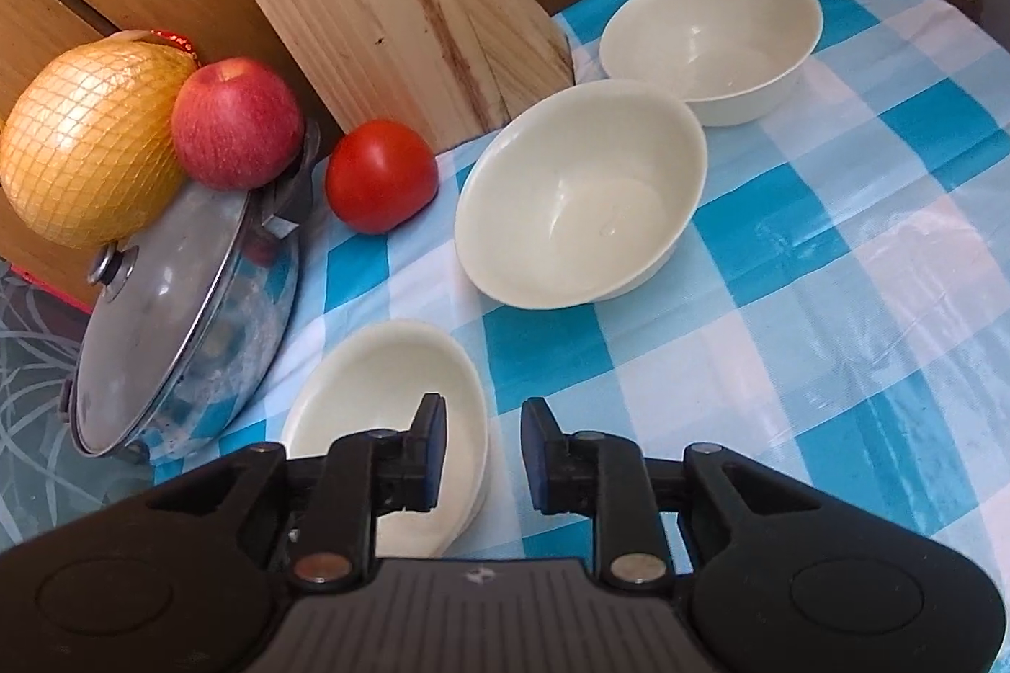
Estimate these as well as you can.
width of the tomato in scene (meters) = 0.069
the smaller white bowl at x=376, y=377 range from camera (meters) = 0.207
